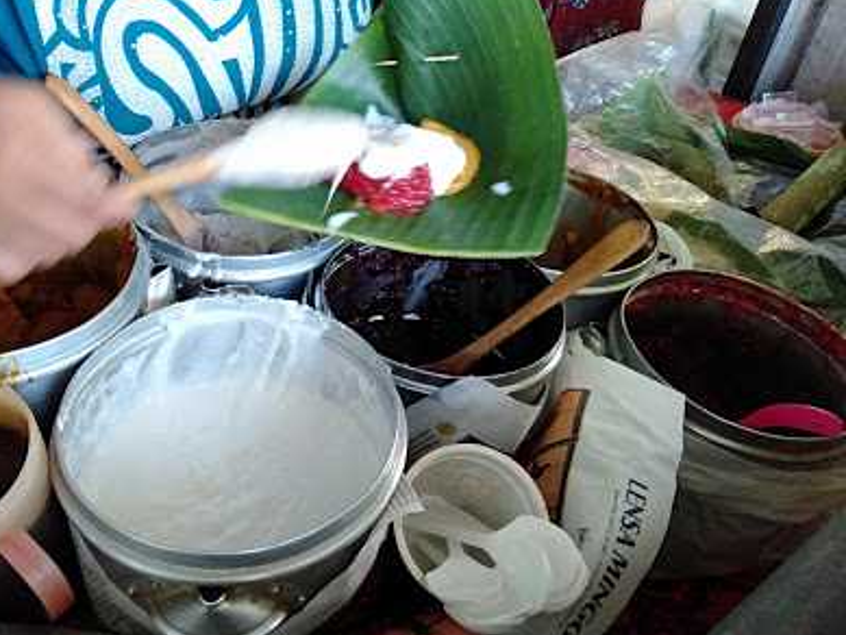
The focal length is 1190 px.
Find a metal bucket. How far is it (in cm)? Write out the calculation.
Location: (218, 570)
Edge pixels: (135, 631), (301, 309)
Span in the image = sqrt((301 - 135)**2 + (631 - 309)**2) = 362 px
Real span ~ 19.1 cm
Distance from the camera = focal length * real span / span in the image = 1190 * 19.1 / 362 = 62.8 cm
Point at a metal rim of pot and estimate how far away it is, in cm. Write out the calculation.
Location: (233, 562)
Edge pixels: (51, 466), (399, 479)
Span in the image = sqrt((399 - 51)**2 + (479 - 466)**2) = 348 px
Real span ~ 17.4 cm
Distance from the camera = focal length * real span / span in the image = 1190 * 17.4 / 348 = 59.5 cm
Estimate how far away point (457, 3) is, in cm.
71.5
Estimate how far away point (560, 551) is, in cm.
63.0
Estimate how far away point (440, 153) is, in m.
0.691
